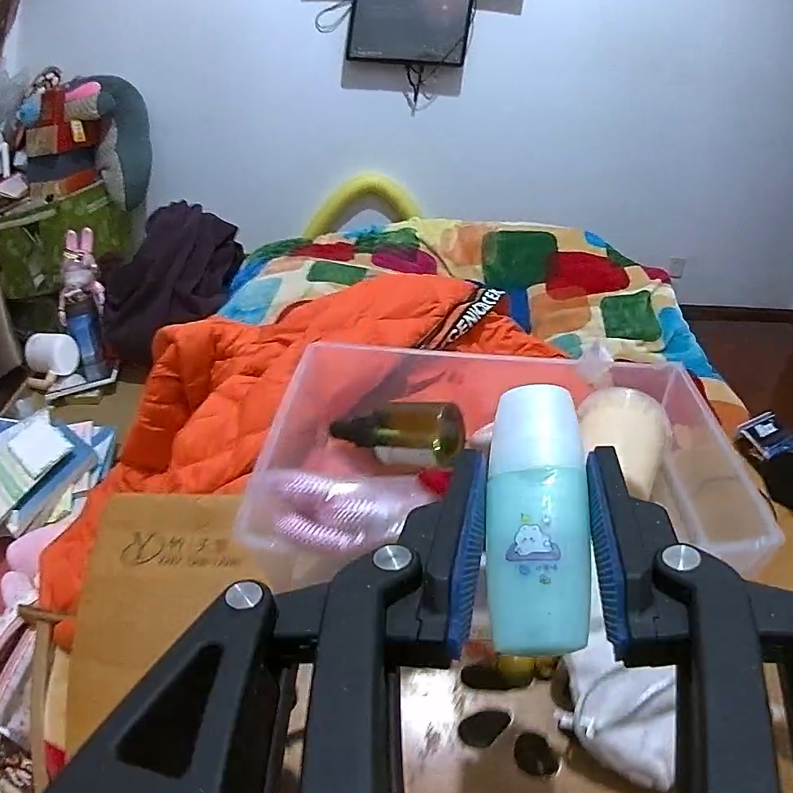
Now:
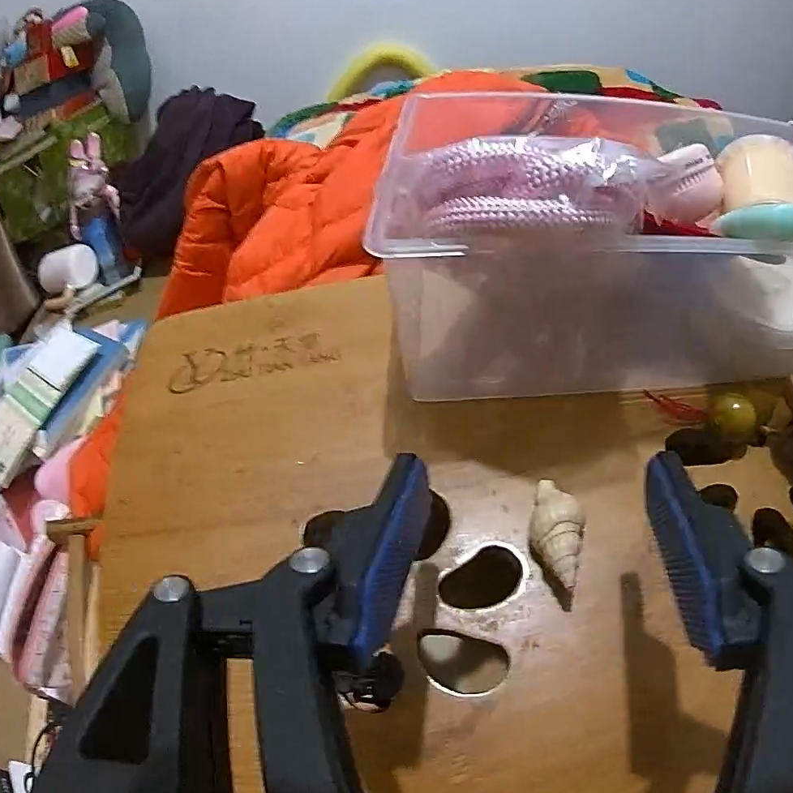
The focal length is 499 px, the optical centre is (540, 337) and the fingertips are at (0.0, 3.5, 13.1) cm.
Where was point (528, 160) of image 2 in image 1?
[332, 505]
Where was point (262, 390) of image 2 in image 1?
[186, 578]
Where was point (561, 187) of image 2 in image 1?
[356, 525]
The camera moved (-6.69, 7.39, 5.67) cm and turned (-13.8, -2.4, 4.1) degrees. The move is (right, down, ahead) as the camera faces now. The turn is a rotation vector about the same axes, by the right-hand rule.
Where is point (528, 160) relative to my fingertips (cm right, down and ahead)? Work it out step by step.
In image 1: (332, 505)
Lens distortion: too large to triangulate
Estimated depth ≈ 12.9 cm
Right of the camera ≈ -0.3 cm
Down from the camera ≈ -4.8 cm
From the fingertips = (right, down, depth) - fingertips = (-0.3, -4.8, 12.9) - (0.0, 3.5, 13.1) = (-0.3, -8.3, -0.2) cm
Would the fingertips close on that exact spot? no
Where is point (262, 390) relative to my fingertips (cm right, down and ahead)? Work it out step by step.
In image 1: (186, 578)
Lens distortion: too large to triangulate
Estimated depth ≈ 18.1 cm
Right of the camera ≈ -11.4 cm
Down from the camera ≈ 2.2 cm
From the fingertips = (right, down, depth) - fingertips = (-11.4, 2.2, 18.1) - (0.0, 3.5, 13.1) = (-11.4, -1.3, 5.0) cm
Would the fingertips close on that exact spot? no
